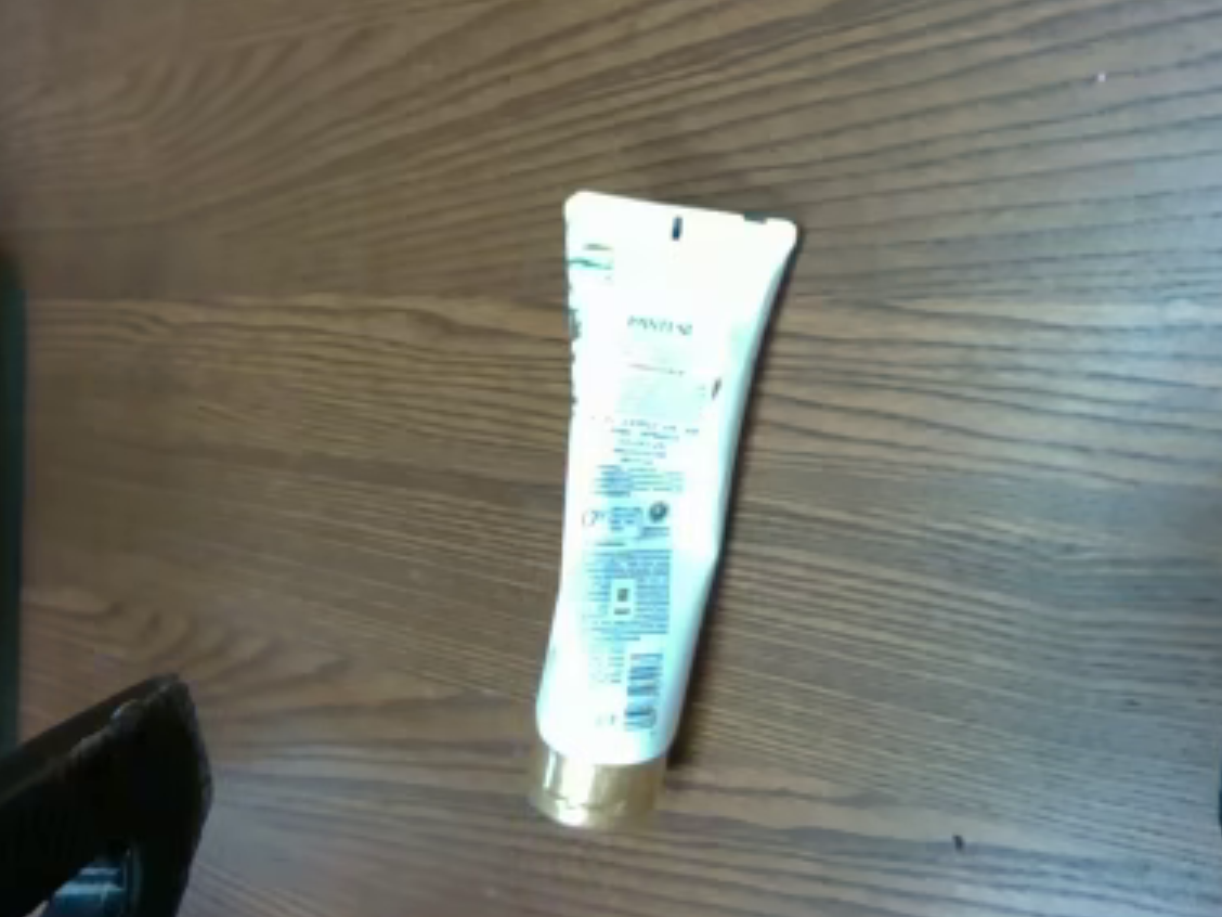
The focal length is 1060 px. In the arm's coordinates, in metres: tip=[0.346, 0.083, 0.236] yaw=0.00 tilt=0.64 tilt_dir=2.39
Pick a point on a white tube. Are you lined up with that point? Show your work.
White tube: at (671, 268)
Spot straight below the gripper: (1114, 460)
Error right in the image: about -0.137 m
Error up in the image: about 0.060 m
Image right, in the arm's axes = (cos(yaw), sin(yaw)) = (cos(0.00), sin(0.00)) = (1.000, 0.000)
Image up, in the arm's axes = (-sin(yaw), cos(yaw)) = (0.000, 1.000)
Move = error right * image right + error up * image up = -0.137 * (1.000, 0.000) + 0.060 * (0.000, 1.000) = (-0.137, 0.060) m
Target = tip + move = (0.346, 0.083) + (-0.137, 0.060) = (0.209, 0.143) m
Distance to move = sqrt((-0.137)^2 + 0.060^2) = 0.150 m
Lined up (within 0.02 m)? 0.150 >= 0.02, so no
